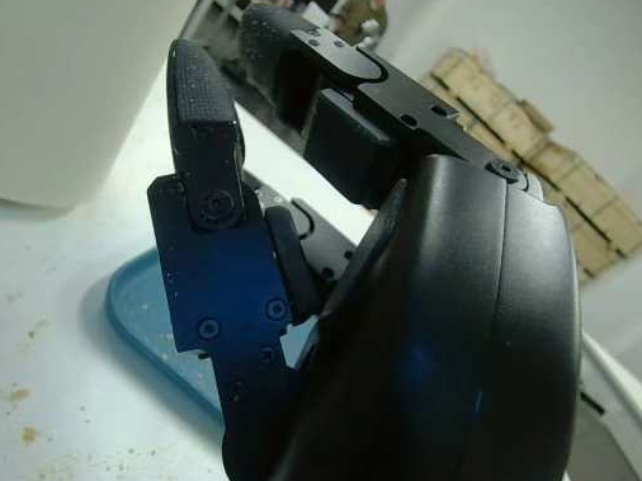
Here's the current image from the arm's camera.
Prompt: Checking: how far is point (19, 448) from my camera right now?
A) 0.07 m
B) 0.24 m
C) 0.13 m
Response: C)

Prompt: Depth estimate for point (75, 193), please.
A) 0.12 m
B) 0.21 m
C) 0.07 m
Response: B)

Prompt: Give the depth of point (588, 227) relative to the camera.
A) 5.15 m
B) 2.60 m
Response: B)

